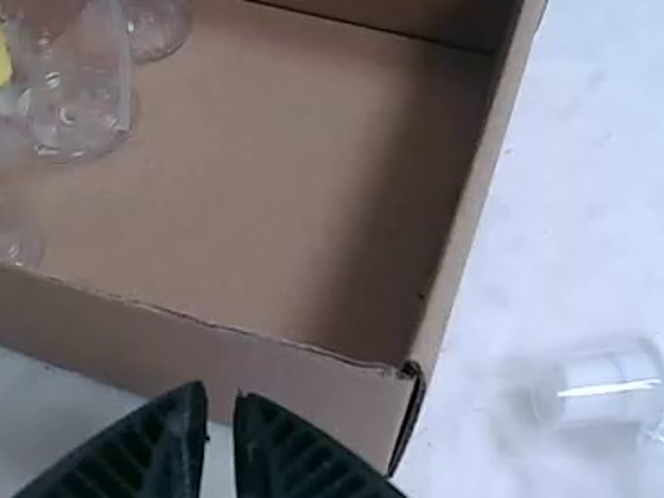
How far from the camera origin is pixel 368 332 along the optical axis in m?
0.215

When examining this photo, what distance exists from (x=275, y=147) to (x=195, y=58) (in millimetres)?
47

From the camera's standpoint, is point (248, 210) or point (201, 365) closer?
point (201, 365)

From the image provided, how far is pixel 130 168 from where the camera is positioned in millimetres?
242

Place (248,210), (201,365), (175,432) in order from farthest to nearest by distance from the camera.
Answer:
(248,210) → (201,365) → (175,432)

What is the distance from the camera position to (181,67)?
0.883 feet

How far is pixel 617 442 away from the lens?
0.203m

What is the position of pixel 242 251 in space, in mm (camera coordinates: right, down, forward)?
(-25, 1, 227)

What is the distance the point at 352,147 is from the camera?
0.253m

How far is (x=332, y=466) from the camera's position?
4.47 inches

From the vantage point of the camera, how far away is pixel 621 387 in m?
0.211

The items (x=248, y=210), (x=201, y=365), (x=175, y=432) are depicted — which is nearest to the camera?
(x=175, y=432)

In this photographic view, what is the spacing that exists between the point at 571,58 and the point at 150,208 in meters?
0.148

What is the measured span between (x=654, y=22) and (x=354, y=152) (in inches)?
4.75

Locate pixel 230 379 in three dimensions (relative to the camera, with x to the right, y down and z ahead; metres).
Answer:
(-0.021, 0.027, 0.166)

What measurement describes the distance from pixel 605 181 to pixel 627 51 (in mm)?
60

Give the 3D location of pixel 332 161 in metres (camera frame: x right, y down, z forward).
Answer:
(0.000, -0.026, 0.249)

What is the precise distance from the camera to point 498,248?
0.235 m

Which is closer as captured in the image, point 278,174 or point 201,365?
point 201,365

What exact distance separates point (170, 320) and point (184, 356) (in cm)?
1.4

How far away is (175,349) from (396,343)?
6.8 cm

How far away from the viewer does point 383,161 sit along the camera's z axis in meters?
0.250
